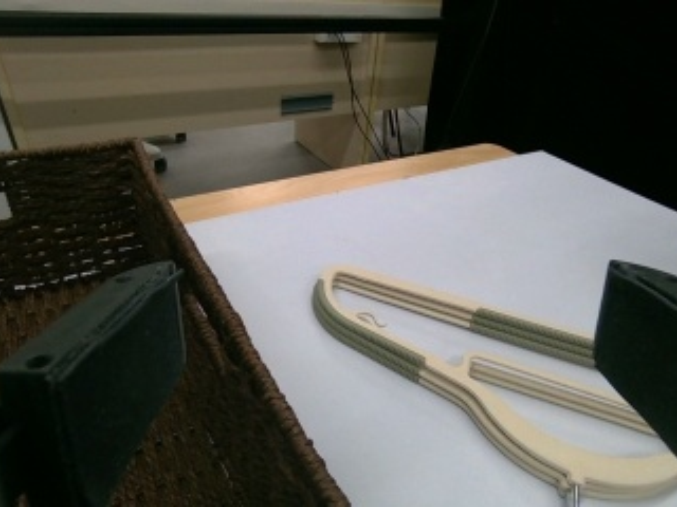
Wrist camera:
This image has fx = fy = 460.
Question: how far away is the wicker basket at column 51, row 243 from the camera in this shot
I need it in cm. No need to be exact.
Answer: 35 centimeters.

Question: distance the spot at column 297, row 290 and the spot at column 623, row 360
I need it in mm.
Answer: 330 millimeters.

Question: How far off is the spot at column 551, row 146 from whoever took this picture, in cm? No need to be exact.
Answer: 141 centimeters.

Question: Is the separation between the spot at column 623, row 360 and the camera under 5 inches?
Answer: Yes.

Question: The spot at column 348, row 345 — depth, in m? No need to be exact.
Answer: 0.35 meters.

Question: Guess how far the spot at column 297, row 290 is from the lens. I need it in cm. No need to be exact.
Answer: 40 centimeters.

